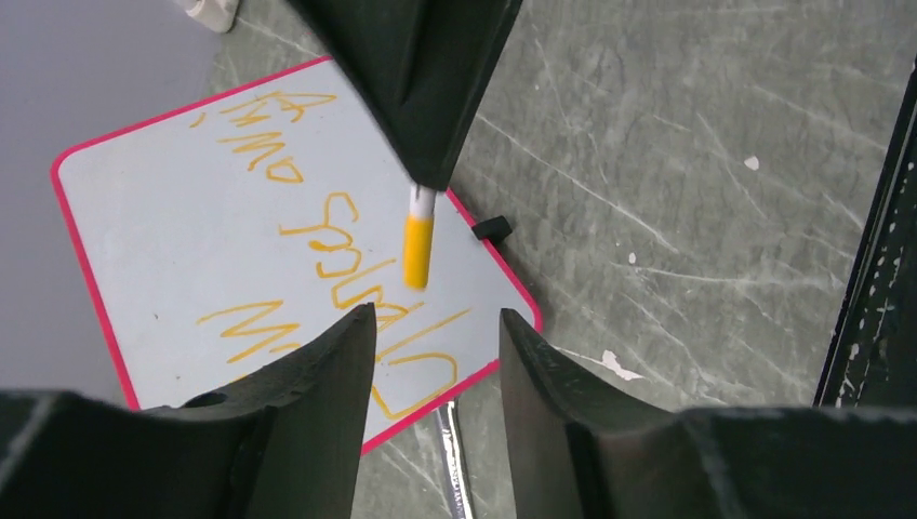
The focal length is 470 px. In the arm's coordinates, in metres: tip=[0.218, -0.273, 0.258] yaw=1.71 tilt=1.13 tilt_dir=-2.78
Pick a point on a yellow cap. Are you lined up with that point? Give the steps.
Yellow cap: at (419, 227)
Spot straight below the gripper: (580, 339)
Gap right in the image ≈ -0.026 m
Gap up in the image ≈ 0.040 m
Image right, in the arm's axes = (cos(yaw), sin(yaw)) = (cos(1.71), sin(1.71)) = (-0.139, 0.990)
Image up, in the arm's axes = (-sin(yaw), cos(yaw)) = (-0.990, -0.139)
Move = gap right * image right + gap up * image up = -0.026 * (-0.139, 0.990) + 0.040 * (-0.990, -0.139) = (-0.036, -0.031) m
Goal = tip + move = (0.218, -0.273) + (-0.036, -0.031) = (0.182, -0.304) m
Length of the move = sqrt((-0.036)^2 + (-0.031)^2) = 0.048 m
Lined up (within 0.02 m)? 0.048 >= 0.02, so no
